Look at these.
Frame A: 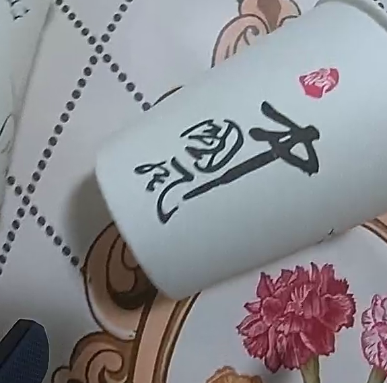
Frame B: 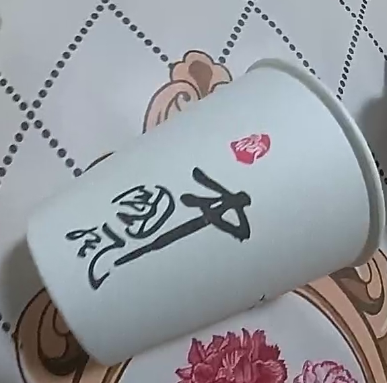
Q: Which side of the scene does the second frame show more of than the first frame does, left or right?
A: right
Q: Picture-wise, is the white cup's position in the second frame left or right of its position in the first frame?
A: left
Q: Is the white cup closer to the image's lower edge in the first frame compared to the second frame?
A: no
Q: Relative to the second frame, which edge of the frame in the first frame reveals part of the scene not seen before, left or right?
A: left
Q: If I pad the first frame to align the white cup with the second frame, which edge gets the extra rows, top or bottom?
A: top
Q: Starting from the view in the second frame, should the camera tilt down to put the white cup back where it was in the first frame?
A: yes
